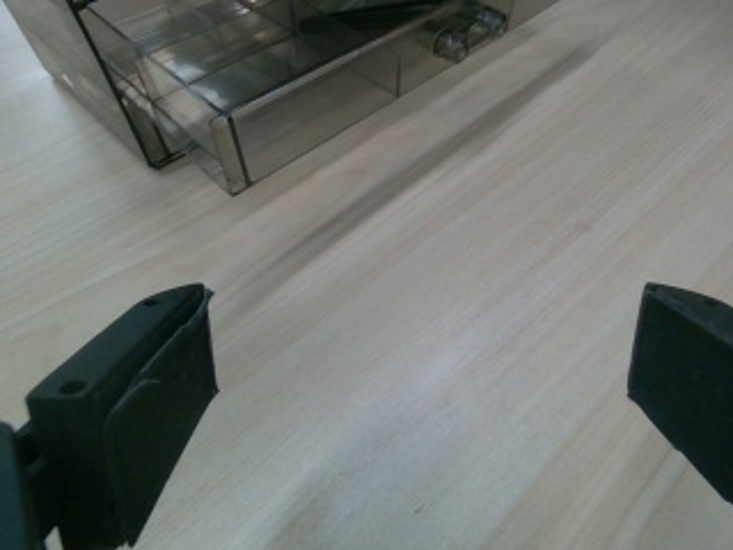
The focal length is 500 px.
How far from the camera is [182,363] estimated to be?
81 millimetres

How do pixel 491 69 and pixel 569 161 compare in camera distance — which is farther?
pixel 491 69

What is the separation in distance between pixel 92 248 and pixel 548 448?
178mm

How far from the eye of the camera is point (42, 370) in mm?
161

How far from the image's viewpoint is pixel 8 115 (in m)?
0.258

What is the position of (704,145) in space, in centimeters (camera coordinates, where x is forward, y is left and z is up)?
(21.5, -14.8, 5.7)

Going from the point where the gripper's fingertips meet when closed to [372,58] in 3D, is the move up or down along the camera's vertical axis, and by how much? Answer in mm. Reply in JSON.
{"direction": "up", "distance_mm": 82}

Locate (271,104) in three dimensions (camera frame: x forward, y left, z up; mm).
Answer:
(151, 29, 52)

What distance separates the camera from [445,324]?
0.164 meters

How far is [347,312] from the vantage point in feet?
0.553

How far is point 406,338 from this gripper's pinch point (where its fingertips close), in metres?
0.051

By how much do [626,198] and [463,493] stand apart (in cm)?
13.5

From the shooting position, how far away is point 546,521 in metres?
0.125

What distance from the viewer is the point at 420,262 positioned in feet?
0.594

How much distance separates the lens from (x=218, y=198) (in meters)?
0.209

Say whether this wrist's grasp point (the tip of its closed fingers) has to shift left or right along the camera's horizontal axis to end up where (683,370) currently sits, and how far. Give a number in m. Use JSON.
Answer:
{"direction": "right", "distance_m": 0.040}

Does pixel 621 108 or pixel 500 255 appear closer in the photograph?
pixel 500 255

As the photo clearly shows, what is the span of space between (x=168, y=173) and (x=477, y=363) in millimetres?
158

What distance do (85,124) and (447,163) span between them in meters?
0.181

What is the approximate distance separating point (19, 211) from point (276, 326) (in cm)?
13.2

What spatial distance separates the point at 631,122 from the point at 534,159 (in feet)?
0.181

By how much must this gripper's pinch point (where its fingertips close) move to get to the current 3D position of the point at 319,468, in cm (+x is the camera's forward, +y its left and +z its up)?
(2.4, 2.4, -4.7)

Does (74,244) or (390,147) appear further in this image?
(390,147)

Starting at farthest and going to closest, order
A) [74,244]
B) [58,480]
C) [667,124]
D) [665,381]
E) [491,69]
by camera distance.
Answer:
[491,69] → [667,124] → [74,244] → [665,381] → [58,480]

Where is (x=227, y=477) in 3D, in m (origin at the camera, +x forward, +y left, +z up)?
(0.136, 0.038, -0.056)

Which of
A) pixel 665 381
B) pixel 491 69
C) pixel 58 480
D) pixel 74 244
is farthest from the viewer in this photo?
pixel 491 69

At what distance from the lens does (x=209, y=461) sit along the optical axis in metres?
0.139
